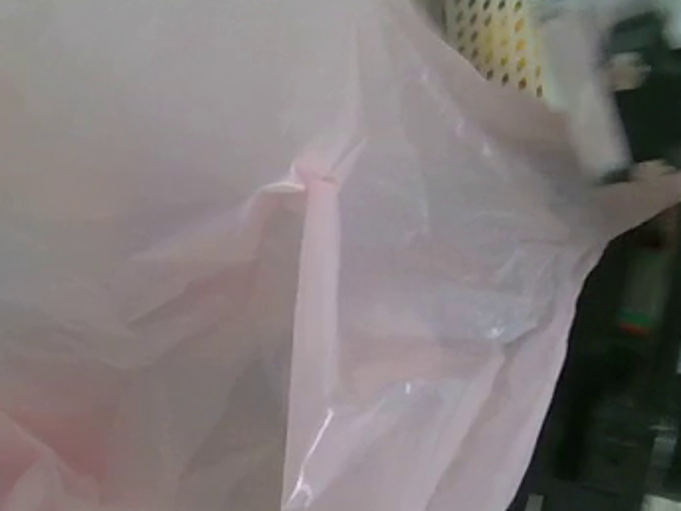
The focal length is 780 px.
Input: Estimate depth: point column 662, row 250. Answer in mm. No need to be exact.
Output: 160 millimetres
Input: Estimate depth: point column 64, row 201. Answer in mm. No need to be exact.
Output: 283 millimetres
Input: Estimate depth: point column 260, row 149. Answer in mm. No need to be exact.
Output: 262 millimetres
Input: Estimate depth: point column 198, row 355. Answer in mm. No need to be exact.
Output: 270 millimetres
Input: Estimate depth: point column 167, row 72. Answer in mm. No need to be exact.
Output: 286 millimetres
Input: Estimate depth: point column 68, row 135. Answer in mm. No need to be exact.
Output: 288 millimetres
